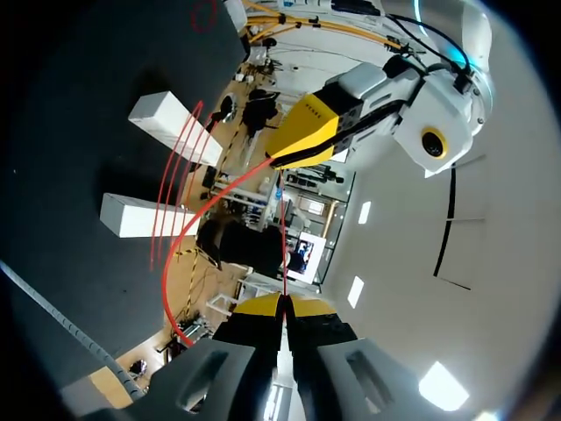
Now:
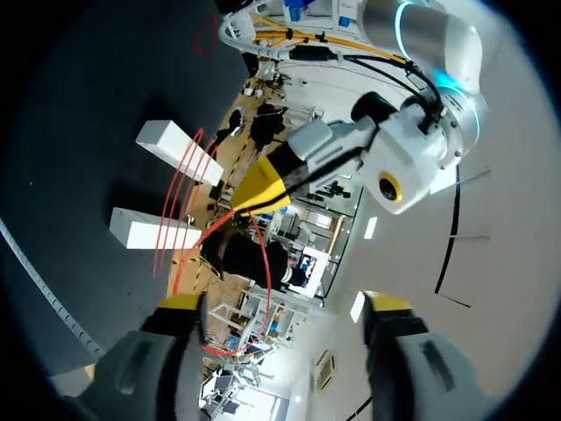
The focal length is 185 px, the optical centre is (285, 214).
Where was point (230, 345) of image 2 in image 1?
hidden
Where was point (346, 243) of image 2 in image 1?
[340, 228]
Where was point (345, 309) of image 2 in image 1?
[342, 294]
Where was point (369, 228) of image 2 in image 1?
[363, 213]
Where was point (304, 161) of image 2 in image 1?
[361, 100]
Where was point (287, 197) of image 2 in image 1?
[332, 149]
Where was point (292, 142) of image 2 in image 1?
[343, 81]
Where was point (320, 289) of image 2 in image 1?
[316, 276]
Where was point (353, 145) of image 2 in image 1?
[397, 96]
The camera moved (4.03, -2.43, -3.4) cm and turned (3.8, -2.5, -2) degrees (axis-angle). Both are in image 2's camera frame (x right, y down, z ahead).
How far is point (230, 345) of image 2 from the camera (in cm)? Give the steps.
In image 1: hidden, so can't triangulate
Depth ≈ 417.3 cm
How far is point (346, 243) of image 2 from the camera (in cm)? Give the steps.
In image 1: (340, 228)
Lens distortion: small
With the camera's turn undone = (340, 228) rotated by (-3.8, 2.5, 2) degrees = (349, 243)
Shift in x = 349 − 346 = 3 px, too small to triangulate
Depth ≈ 579.5 cm
